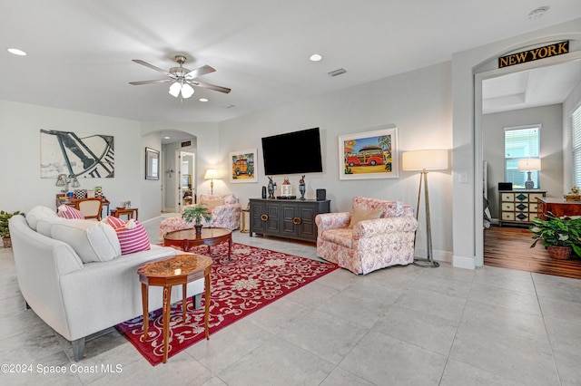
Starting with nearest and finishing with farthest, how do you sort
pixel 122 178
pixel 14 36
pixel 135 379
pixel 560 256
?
1. pixel 135 379
2. pixel 14 36
3. pixel 560 256
4. pixel 122 178

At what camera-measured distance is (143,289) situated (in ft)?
5.97

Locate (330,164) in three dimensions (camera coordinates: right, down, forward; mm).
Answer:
(740, -524, 4891)

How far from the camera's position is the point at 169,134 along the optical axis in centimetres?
855

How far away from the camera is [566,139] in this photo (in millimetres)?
5469

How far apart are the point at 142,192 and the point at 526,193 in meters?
9.33

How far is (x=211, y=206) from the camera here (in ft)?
20.1

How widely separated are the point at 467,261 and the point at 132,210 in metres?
6.35

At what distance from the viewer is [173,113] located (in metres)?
6.08

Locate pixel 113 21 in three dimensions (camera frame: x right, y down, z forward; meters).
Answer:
(-1.74, -1.69, 2.62)

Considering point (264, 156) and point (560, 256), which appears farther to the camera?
point (264, 156)

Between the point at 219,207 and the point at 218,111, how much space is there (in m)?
2.16

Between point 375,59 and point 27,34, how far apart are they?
13.1 feet

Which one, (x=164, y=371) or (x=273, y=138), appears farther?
(x=273, y=138)

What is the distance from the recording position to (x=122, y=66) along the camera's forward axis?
11.8 ft

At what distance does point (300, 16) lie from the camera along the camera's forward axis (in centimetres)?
264

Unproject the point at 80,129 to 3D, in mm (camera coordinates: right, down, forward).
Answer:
(-4584, -1396, 5824)

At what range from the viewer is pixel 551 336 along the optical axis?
73.9 inches

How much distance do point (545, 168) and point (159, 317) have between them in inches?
319

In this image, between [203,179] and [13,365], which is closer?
[13,365]

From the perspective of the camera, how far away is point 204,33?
2.89 metres

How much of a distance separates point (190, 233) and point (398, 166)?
323 cm

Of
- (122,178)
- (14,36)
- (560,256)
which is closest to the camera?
(14,36)
